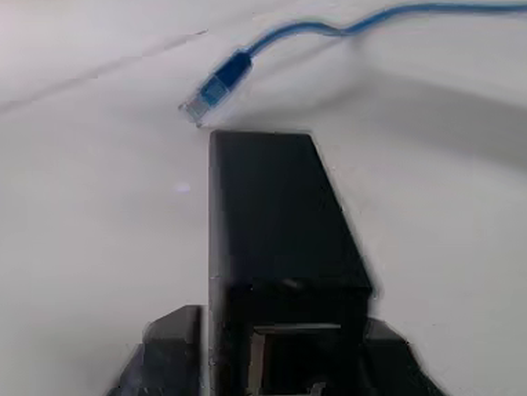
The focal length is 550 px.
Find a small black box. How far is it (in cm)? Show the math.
Location: (289, 276)
Opposite edges: (213, 329), (363, 329)
Size in pixels = 363 - 213 = 150 px
Real size ≈ 2.0 cm
Distance from the camera = focal length * real size / size in pixels = 550 * 2.0 / 150 = 7.3 cm
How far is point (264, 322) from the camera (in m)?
0.072
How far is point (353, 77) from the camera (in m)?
0.278
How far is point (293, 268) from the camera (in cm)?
7.1
